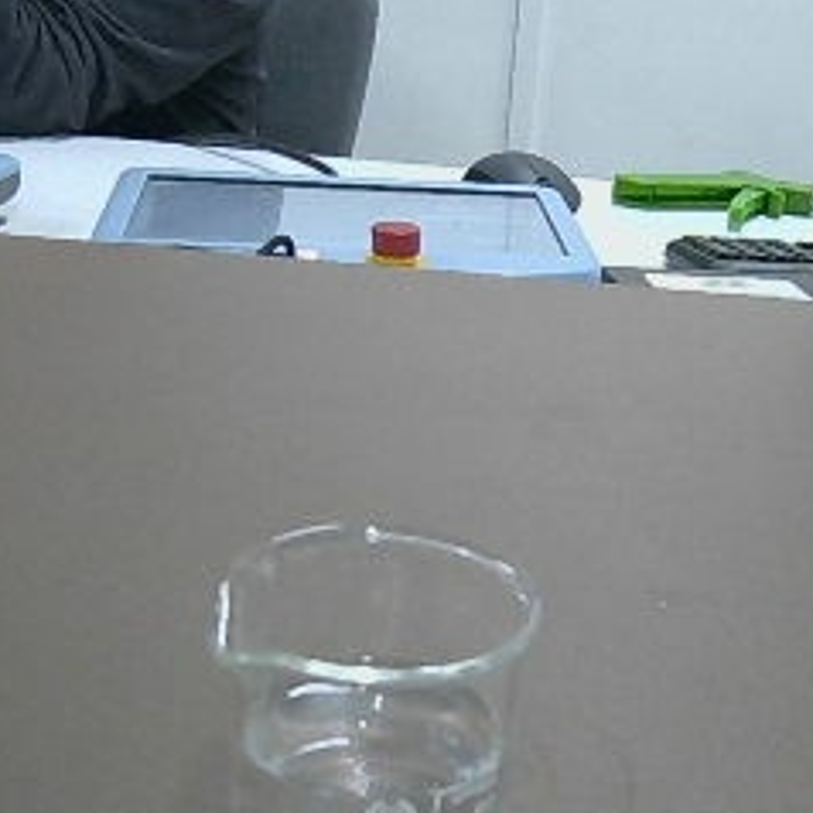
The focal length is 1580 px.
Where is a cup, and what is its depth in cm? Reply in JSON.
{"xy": [346, 746], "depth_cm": 23.1}
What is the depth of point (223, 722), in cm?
31.9
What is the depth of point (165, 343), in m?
0.525
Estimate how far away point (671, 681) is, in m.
0.351
